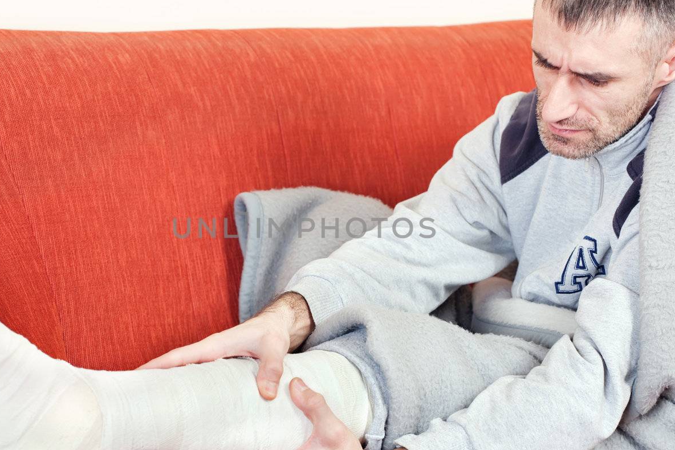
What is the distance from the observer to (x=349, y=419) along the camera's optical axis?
3.18ft

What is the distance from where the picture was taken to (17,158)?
1.07m

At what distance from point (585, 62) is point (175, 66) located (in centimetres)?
62

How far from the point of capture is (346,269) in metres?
1.20

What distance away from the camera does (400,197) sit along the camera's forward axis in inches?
59.9

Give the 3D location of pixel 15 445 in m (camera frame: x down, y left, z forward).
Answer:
(0.22, 0.32, 0.76)

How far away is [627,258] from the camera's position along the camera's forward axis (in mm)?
1088

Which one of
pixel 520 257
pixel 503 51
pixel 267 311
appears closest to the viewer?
pixel 267 311

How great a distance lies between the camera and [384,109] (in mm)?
1489

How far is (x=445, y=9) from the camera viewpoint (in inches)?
76.8

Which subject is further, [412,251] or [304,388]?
[412,251]

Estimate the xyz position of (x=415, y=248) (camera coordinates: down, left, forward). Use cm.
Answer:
(4, -13, 128)

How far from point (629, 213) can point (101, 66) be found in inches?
31.9

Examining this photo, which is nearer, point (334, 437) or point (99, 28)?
point (334, 437)

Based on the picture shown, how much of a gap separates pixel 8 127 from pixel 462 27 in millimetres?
1017

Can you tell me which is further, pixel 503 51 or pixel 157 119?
pixel 503 51

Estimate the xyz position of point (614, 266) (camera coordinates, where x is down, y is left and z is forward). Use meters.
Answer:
(0.06, -0.38, 1.10)

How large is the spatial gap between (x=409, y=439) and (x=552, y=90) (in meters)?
0.53

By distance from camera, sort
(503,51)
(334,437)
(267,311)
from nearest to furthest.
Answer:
(334,437) → (267,311) → (503,51)

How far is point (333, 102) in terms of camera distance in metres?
1.43

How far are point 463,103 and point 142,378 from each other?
956 mm

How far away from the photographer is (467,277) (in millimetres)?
1334

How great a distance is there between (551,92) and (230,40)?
0.55m
